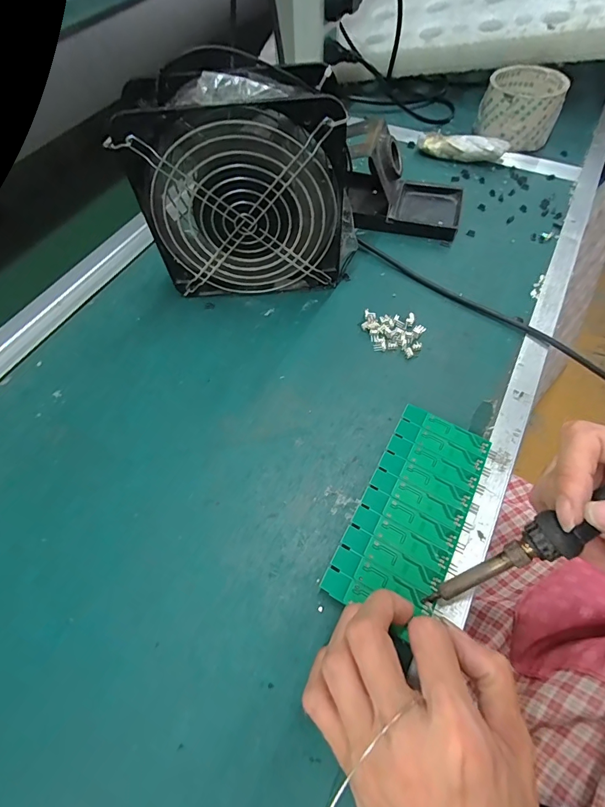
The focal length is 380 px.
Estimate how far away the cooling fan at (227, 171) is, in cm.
30.4
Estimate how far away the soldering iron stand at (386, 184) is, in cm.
37.6
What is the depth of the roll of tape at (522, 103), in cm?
45.2
